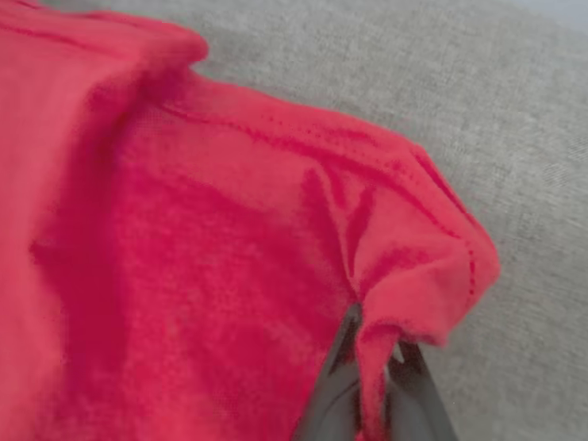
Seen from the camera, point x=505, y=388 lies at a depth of 13 cm.
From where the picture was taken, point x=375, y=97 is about 16 cm away.
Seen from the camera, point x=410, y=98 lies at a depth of 16 cm.
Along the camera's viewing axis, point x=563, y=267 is 14 cm out.
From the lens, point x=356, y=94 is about 16 cm away.
